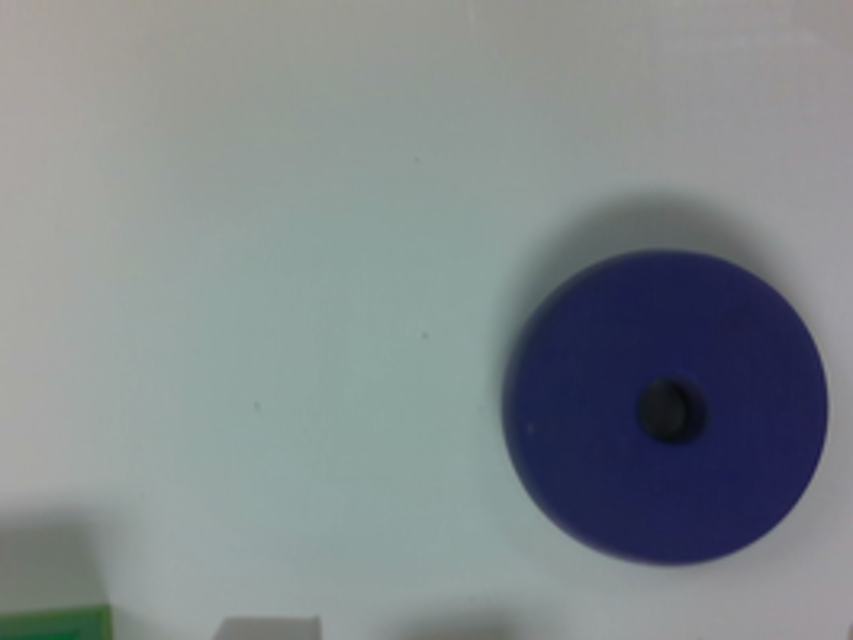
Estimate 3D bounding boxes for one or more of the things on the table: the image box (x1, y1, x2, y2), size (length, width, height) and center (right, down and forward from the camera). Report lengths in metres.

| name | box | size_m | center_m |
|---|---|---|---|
| blue round disc | [505, 251, 827, 566] | [0.075, 0.074, 0.017] | [0.058, 0.022, 0.252] |

